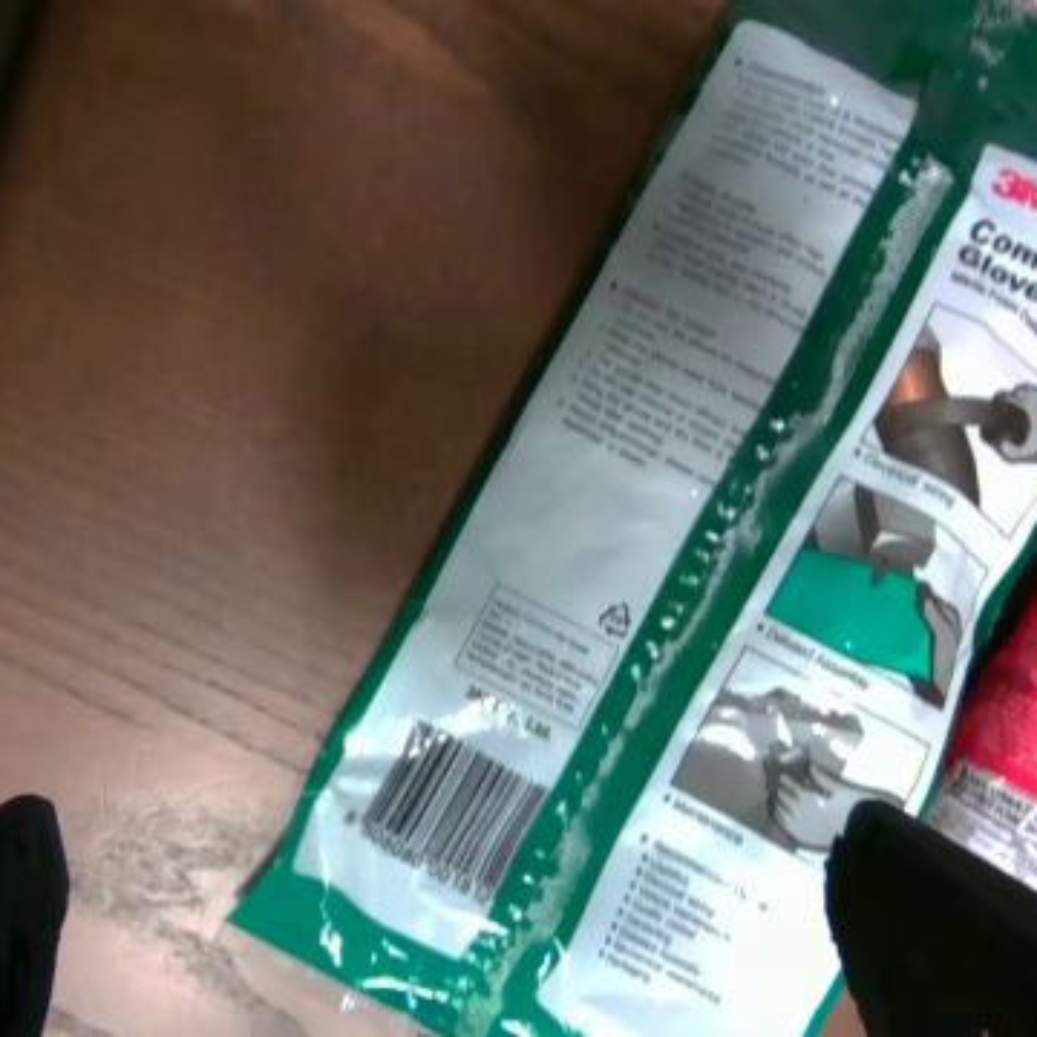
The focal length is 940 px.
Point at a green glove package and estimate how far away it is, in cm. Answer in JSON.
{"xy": [926, 217], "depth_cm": 22.9}
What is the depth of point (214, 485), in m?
0.237
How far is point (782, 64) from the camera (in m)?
0.238
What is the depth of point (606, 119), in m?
0.246
